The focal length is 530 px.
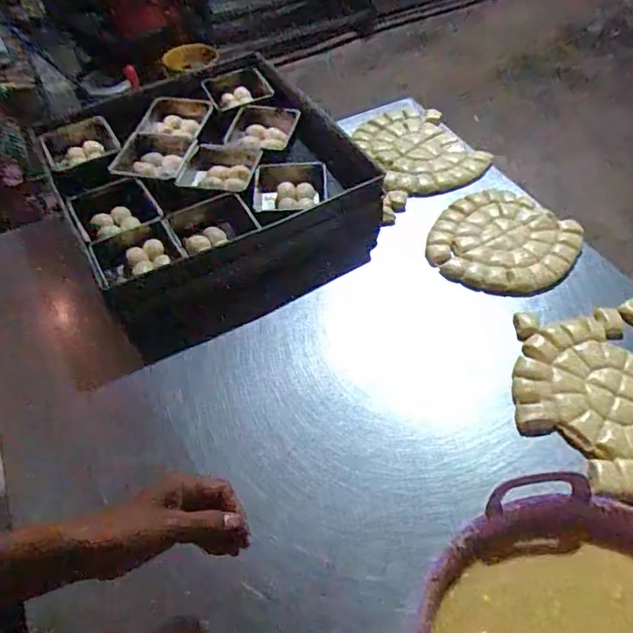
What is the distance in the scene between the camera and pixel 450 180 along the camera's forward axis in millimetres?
932

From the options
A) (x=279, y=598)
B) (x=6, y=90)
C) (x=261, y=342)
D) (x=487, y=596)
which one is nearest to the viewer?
(x=487, y=596)

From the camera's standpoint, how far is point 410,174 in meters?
0.939

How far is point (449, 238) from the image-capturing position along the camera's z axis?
83.3cm

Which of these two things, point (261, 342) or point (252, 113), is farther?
point (252, 113)

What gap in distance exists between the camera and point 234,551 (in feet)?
1.602

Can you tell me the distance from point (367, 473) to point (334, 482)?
0.041m

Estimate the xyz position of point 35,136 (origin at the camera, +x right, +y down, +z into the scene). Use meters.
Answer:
(-0.480, -0.309, 0.909)

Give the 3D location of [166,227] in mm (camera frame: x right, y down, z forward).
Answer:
(-224, -133, 793)

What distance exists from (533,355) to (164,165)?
2.124 ft

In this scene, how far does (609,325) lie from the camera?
28.59 inches

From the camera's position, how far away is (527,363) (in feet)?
2.278

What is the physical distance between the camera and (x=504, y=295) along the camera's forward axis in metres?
0.776

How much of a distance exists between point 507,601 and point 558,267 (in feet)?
1.640

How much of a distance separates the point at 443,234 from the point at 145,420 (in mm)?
519

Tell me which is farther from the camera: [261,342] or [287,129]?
[287,129]

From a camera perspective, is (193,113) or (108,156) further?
(193,113)

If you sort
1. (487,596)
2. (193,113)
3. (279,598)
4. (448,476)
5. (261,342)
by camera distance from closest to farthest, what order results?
(487,596) < (279,598) < (448,476) < (261,342) < (193,113)

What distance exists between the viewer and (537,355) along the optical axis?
703 millimetres

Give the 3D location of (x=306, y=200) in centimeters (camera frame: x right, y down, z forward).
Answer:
(-1.6, -18.1, 83.0)

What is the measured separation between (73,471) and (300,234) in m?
0.433

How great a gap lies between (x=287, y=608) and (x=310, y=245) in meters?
0.478

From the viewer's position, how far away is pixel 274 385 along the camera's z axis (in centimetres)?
70.3
